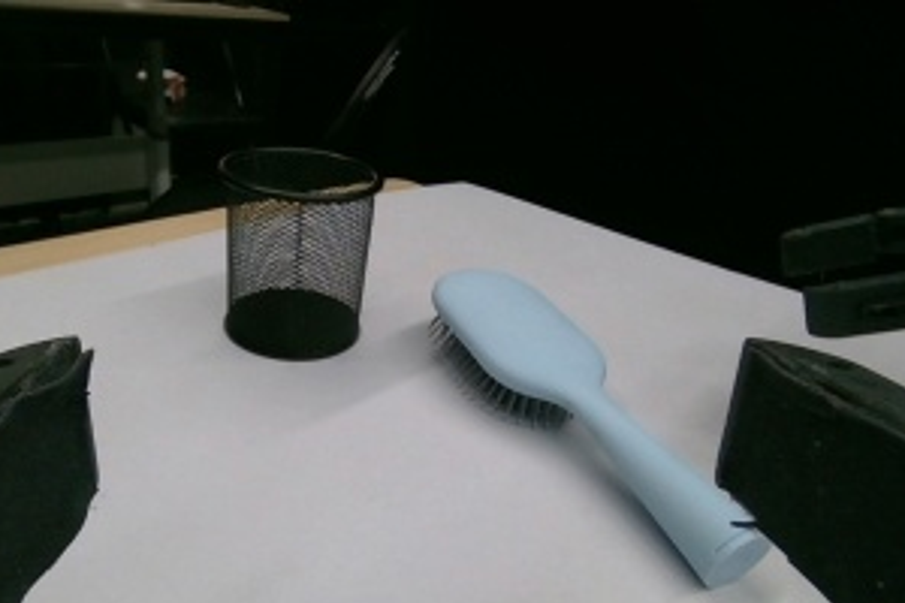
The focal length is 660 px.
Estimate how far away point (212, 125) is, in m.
1.96
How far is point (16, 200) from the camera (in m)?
1.62
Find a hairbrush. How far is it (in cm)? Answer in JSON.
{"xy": [541, 354], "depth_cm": 33.6}
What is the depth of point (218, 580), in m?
0.24
